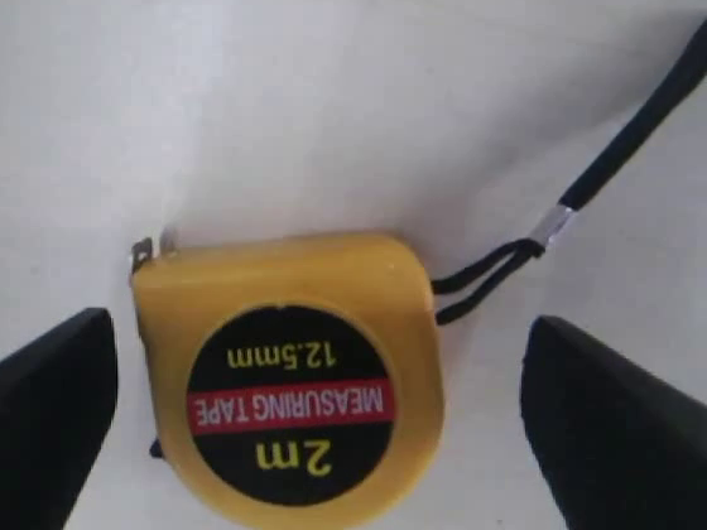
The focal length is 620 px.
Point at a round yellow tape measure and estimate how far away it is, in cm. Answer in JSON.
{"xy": [293, 353], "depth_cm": 12.1}
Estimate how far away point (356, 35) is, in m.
0.132
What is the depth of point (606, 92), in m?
0.131
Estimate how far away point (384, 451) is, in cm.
12.3
